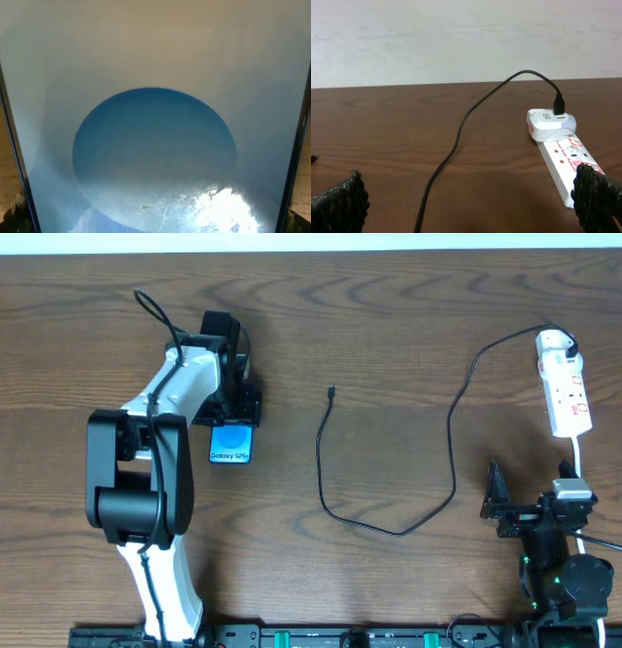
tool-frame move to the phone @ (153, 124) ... left 0 cm / up 4 cm / back 1 cm
